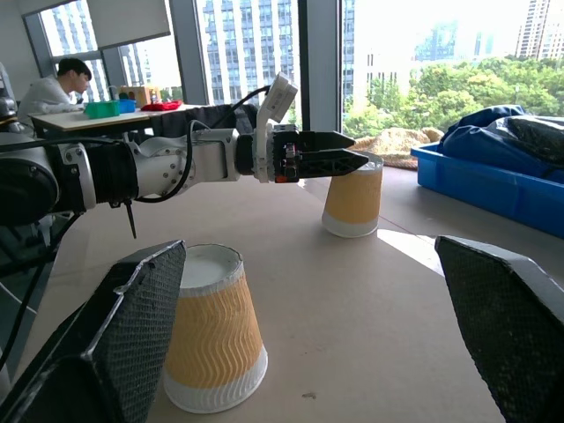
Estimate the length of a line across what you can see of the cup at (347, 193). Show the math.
True span ≈ 5.9 cm
Edge pixels: (329, 191), (380, 197)
Apparent span = √((380 - 329)² + (197 - 191)²) = 51 px
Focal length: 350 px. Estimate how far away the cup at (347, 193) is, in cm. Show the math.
Depth = focal length · true span / apparent span = 350 · 5.9 / 51 = 40.5 cm
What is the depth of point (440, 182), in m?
0.540
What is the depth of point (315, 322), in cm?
27.9
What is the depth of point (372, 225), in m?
0.412
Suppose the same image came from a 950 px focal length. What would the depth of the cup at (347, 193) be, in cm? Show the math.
Depth = focal length · true span / apparent span = 950 · 5.9 / 51 = 109.9 cm
